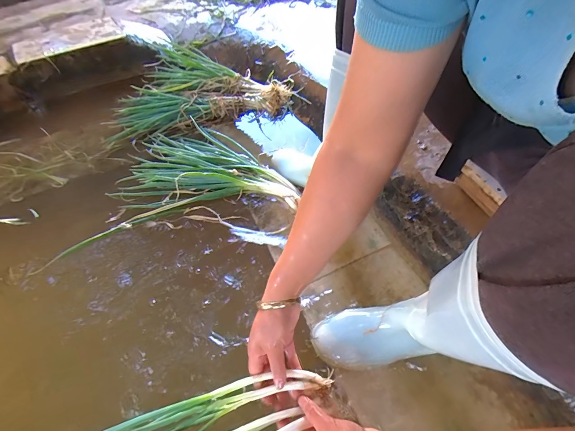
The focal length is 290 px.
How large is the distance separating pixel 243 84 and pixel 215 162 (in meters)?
0.35

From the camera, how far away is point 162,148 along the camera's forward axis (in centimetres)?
71.6

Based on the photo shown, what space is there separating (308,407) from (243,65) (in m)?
1.01

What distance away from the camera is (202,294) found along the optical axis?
1.684 ft

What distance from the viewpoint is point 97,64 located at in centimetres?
92.4

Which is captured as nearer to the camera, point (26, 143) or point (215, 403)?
point (215, 403)

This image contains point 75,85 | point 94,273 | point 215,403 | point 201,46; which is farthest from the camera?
point 201,46

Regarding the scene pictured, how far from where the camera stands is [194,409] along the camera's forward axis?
40.1 cm

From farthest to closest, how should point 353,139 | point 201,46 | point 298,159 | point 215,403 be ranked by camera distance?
point 201,46 → point 298,159 → point 215,403 → point 353,139

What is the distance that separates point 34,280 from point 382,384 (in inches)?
24.72

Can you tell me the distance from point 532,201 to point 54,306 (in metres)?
0.66

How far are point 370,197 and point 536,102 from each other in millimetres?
176

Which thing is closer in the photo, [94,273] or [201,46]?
[94,273]

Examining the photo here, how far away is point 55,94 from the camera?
0.87 meters

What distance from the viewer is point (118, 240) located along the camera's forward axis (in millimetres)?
579

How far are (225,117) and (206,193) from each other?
0.30m

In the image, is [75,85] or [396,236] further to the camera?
[75,85]

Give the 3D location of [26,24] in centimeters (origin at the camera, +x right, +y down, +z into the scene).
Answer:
(-98.7, -72.6, 108.9)

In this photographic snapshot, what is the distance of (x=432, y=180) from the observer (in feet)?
1.95

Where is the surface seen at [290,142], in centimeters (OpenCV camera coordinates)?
(0.8, -20.0, 78.2)

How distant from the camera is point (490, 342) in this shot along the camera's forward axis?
9.00 inches

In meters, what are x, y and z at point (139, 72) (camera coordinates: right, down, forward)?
(-0.484, -0.470, 0.941)

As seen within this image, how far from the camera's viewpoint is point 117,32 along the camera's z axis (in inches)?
36.08
